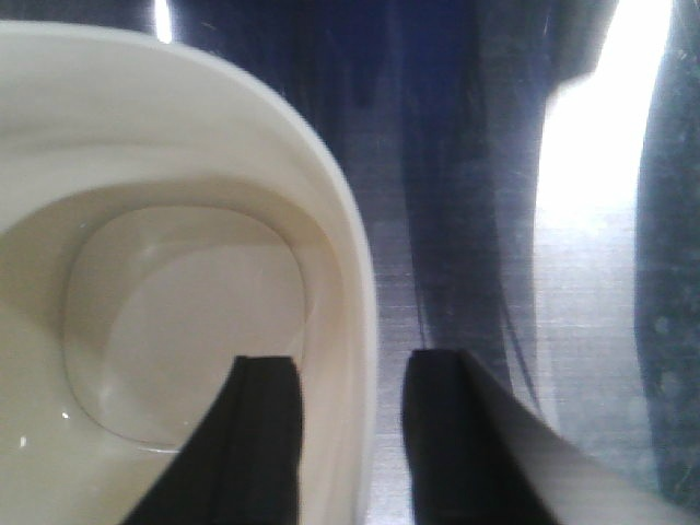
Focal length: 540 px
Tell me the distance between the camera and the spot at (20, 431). 19.7 cm
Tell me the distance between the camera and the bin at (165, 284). 21.2 cm
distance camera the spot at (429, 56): 23.0 cm
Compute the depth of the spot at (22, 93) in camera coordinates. 12.4 cm
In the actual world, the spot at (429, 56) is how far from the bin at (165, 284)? 14.3 cm
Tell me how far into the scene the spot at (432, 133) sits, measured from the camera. 22.8 cm
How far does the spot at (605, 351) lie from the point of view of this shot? 22.0 cm
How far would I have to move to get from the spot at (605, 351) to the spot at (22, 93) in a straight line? 21.6 cm
